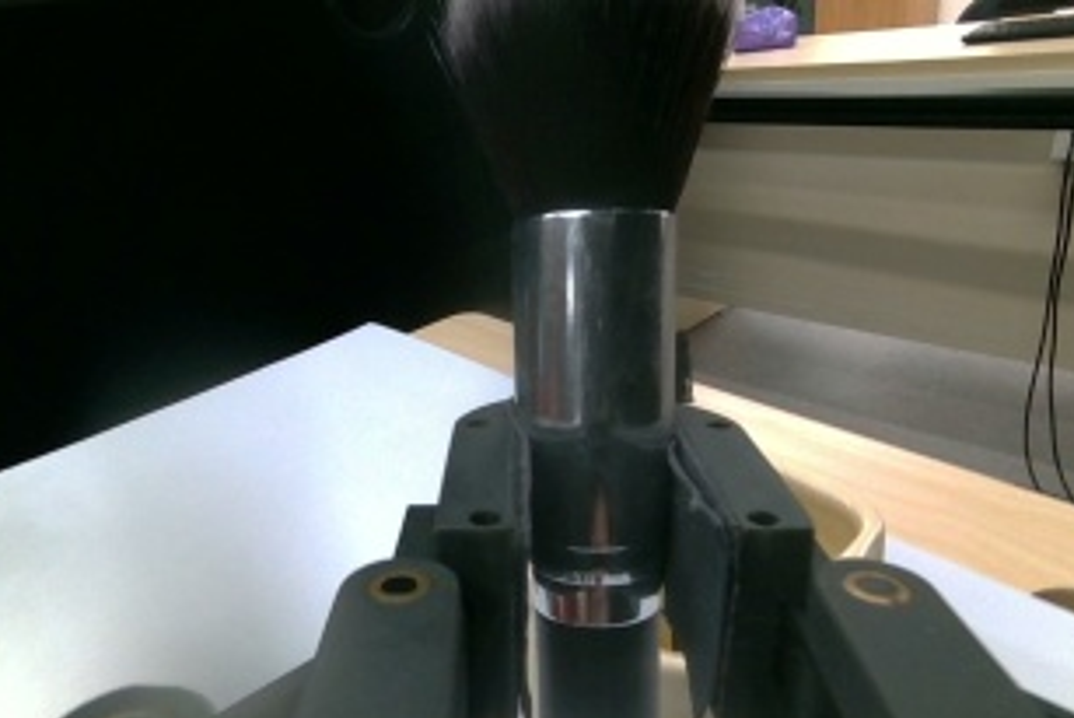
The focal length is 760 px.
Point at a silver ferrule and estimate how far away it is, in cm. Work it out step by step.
Position in the image: (592, 253)
Opposite edges: (594, 211), (594, 625)
Apparent size = 625 - 211 = 414 px
Actual size ≈ 4.6 cm
Depth = focal length · actual size / apparent size = 760 · 4.6 / 414 = 8.4 cm
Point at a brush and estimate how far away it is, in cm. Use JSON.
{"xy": [582, 78], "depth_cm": 7.7}
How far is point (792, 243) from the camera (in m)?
1.523
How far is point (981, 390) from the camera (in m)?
1.372
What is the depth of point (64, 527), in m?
0.451
